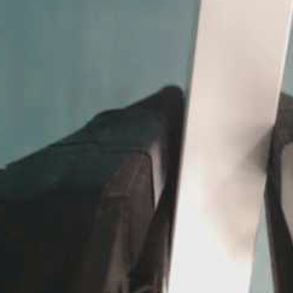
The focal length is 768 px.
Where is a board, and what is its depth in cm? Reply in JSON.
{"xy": [254, 22], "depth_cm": 12.3}
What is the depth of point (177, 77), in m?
0.386
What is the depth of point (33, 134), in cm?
39.8
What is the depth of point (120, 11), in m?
0.372
